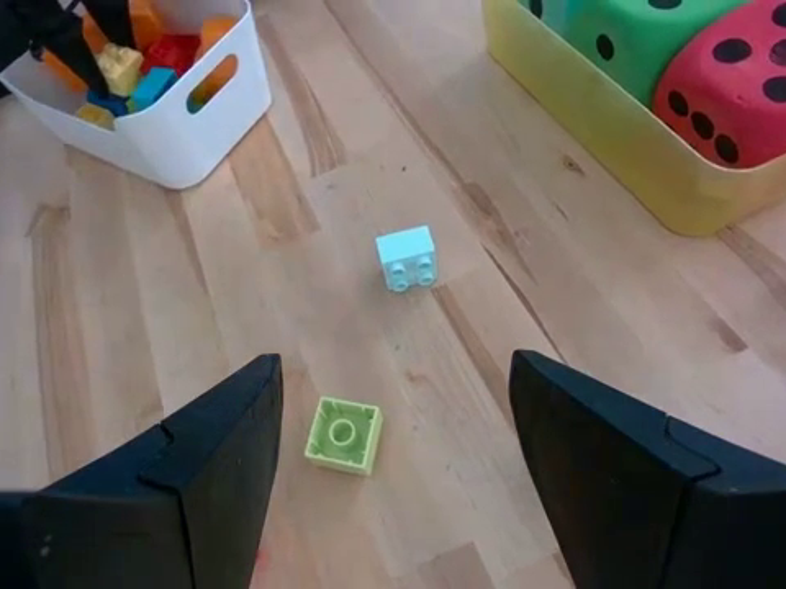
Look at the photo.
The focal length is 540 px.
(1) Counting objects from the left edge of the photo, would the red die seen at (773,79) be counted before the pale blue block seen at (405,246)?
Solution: no
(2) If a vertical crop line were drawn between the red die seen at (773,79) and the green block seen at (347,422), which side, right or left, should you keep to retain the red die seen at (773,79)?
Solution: right
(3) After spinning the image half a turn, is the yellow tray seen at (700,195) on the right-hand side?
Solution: no
